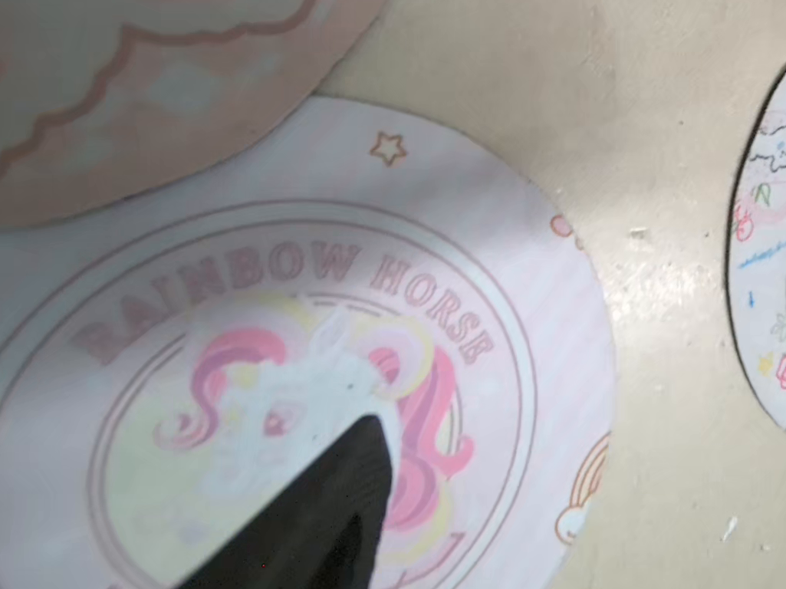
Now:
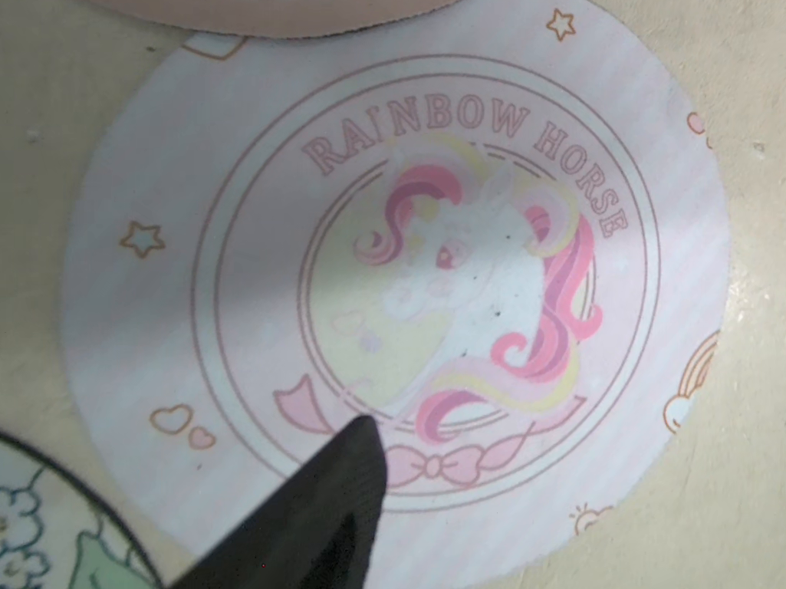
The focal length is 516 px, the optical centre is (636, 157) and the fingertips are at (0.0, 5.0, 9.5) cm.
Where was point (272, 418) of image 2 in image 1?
out of view
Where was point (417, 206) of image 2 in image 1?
[231, 375]
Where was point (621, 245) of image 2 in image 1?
[488, 369]
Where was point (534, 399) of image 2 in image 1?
[403, 547]
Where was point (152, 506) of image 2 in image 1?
out of view
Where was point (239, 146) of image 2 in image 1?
out of view
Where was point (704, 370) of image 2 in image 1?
[597, 474]
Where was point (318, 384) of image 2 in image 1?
out of view
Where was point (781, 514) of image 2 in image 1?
out of view
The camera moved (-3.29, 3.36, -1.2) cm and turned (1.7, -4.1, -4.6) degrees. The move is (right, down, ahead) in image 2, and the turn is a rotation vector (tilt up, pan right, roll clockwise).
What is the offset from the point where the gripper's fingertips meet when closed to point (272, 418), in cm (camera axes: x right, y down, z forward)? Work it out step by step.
In image 1: out of view, so can't triangulate
Estimated depth ~ 13.8 cm
Right of the camera ~ -9.7 cm
Down from the camera ~ 6.6 cm
From the fingertips = (right, down, depth) - fingertips = (-9.7, 6.6, 13.8) - (0.0, 5.0, 9.5) = (-9.7, 1.6, 4.3) cm
Is that point where the fingertips would close? no
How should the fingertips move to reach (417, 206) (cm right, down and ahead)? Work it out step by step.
In image 1: (231, 375)
Lens distortion: small
With the camera's turn undone = (231, 375) rotated by (-1.7, 4.1, 4.6) degrees = (268, 351)
Parallax in x = 268 - 417 = -149 px
Pixels from centre = 268 - 636 = -368 px
Depth = (focal length * move right - pixels from centre * move ahead) / parallax = (516 * (-3.29) - (-368) * (-1.2)) / (-149) = (-1697.64 - 441.6) / (-149) = -2139.24 / (-149) = 14.4 cm
Right of the camera = (x - centre x) * depth / focal length = (417 - 636) * 14.4 / 516 = -6.1 cm
Down from the camera = (y - centre y) * depth / focal length = (206 - 157) * 14.4 / 516 = 1.4 cm
From the fingertips = (right, down, depth) - fingertips = (-6.1, 1.4, 14.4) - (0.0, 5.0, 9.5) = (-6.1, -3.6, 4.9) cm
Is that point where the fingertips would close? no
